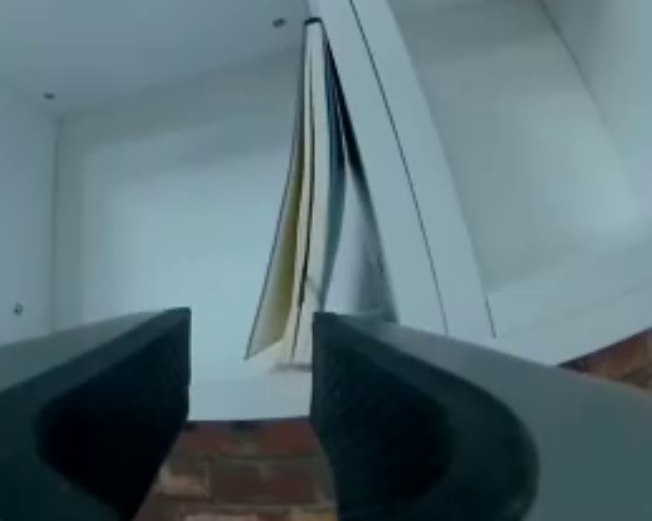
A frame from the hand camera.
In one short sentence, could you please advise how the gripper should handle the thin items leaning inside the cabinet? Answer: Grip them gently but firmly by their edges so the pages or covers don't bend.
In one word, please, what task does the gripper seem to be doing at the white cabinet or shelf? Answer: Shelving
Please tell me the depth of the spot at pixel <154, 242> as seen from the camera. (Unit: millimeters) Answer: 411 mm.
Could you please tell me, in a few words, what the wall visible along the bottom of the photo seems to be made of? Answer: Reddish-brown brick
